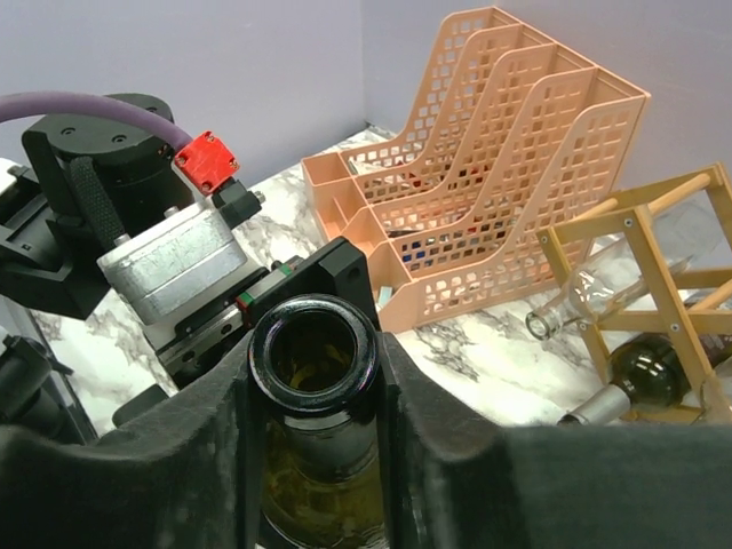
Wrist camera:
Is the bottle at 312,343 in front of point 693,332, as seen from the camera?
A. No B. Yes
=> B
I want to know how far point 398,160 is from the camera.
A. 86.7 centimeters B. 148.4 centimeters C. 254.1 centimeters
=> A
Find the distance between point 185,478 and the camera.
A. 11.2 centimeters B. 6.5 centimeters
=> B
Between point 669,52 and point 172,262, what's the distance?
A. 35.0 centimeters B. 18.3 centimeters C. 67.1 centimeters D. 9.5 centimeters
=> C
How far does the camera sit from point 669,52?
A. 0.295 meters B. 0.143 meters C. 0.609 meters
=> C
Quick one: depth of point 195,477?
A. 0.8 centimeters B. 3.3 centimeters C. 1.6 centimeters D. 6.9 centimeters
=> D
